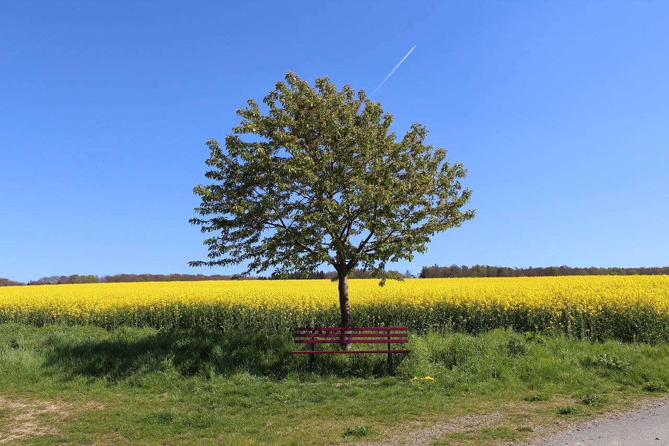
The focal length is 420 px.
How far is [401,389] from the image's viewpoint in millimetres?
8883

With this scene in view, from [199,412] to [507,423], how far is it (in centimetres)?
544

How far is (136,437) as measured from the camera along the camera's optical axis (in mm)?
6773

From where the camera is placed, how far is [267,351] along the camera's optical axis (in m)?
11.3

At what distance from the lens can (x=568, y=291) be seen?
17000 mm

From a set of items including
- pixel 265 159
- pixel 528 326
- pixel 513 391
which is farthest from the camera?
pixel 528 326

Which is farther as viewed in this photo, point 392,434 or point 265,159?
point 265,159

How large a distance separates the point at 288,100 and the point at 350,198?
3348 millimetres

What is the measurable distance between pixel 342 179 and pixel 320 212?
1145 mm

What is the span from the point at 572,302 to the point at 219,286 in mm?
24432

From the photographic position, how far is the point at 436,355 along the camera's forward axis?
11.0 metres

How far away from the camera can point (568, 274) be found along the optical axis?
56.5 meters

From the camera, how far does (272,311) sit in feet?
55.3

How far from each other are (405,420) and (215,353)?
233 inches

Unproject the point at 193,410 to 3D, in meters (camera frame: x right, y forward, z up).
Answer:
(-2.72, 8.10, -3.59)

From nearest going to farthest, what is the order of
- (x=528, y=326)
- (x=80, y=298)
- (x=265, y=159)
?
(x=265, y=159), (x=528, y=326), (x=80, y=298)

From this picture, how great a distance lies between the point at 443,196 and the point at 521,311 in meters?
6.34

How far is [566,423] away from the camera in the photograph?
6.80m

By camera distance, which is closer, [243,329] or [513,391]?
[513,391]

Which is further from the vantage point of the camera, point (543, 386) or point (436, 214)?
point (436, 214)

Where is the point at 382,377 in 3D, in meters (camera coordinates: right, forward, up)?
(1.13, 10.00, -3.66)

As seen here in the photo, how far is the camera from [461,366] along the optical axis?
1020 cm

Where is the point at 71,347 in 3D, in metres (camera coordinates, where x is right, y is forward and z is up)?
(-8.14, 13.04, -3.86)
